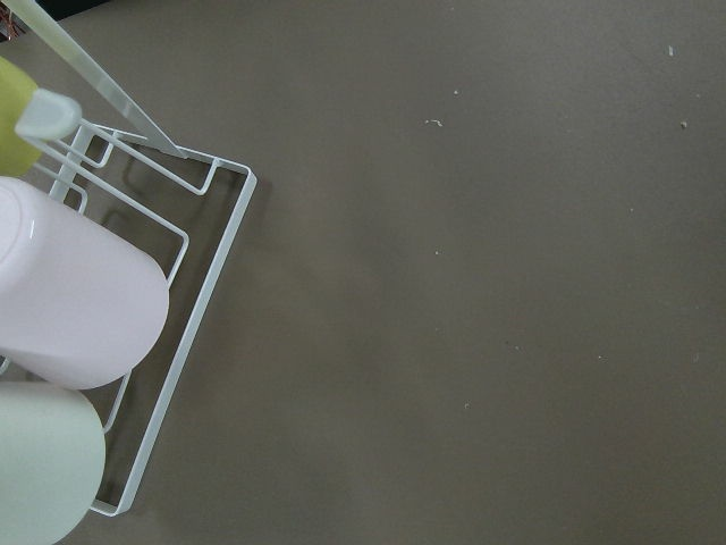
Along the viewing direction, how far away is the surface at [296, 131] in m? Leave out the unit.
0.365
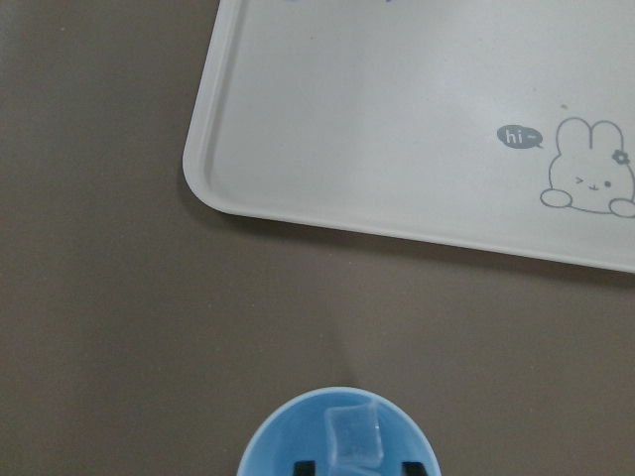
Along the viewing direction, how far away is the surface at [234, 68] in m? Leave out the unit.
0.302
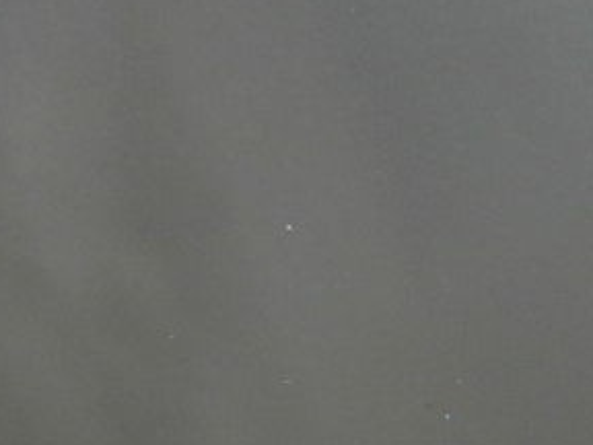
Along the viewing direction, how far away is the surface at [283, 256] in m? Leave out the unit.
0.302
